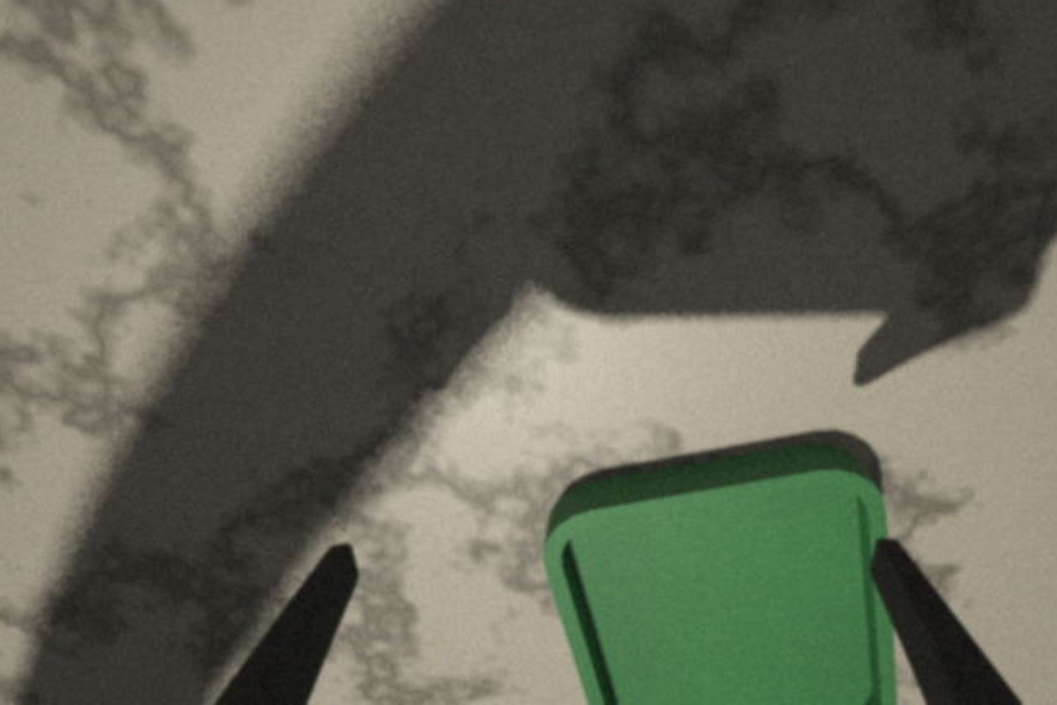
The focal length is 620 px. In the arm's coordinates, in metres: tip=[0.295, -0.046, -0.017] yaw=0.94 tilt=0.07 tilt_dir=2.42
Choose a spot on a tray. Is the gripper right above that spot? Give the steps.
Tray: at (726, 583)
Where the gripper would land: (612, 428)
Error right in the picture ~ 0.028 m
Error up in the picture ~ -0.045 m
Picture right, in the arm's axes = (cos(yaw), sin(yaw)) = (cos(0.94), sin(0.94)) = (0.590, 0.808)
Picture up, in the arm's axes = (-sin(yaw), cos(yaw)) = (-0.808, 0.590)
Move = error right * picture right + error up * picture up = 0.028 * (0.590, 0.808) + (-0.045) * (-0.808, 0.590) = (0.053, -0.004) m
Target = tip + move = (0.295, -0.046) + (0.053, -0.004) = (0.348, -0.050) m
Length of the move = sqrt(0.053**2 + (-0.004)**2) = 0.053 m
Lined up (within 0.02 m)? 0.053 >= 0.02, so no
